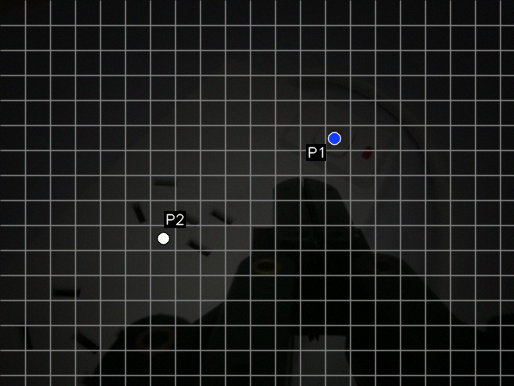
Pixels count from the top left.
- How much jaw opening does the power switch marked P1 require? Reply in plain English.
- I'd estimate 13 millimeters.
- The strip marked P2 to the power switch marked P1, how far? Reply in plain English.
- That's roughly 72 millimeters.
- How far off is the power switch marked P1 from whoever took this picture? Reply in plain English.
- The camera is 136 millimeters from the power switch marked P1.
